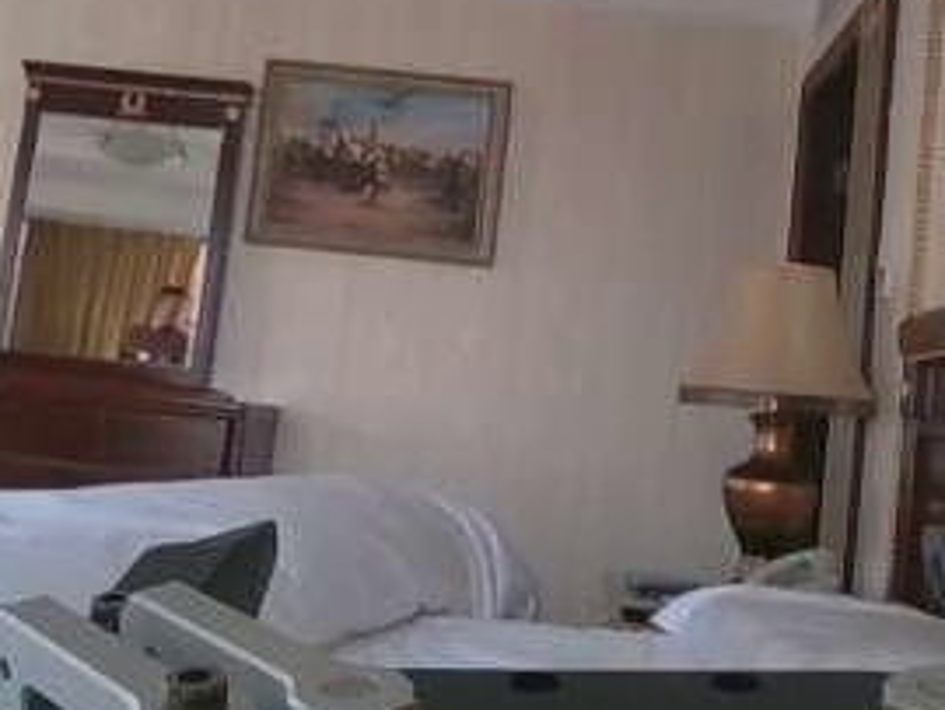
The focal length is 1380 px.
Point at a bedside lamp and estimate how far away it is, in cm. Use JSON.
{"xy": [782, 358], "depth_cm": 291.6}
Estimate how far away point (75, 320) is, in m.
4.291
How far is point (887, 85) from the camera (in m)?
3.249
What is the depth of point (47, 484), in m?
3.796
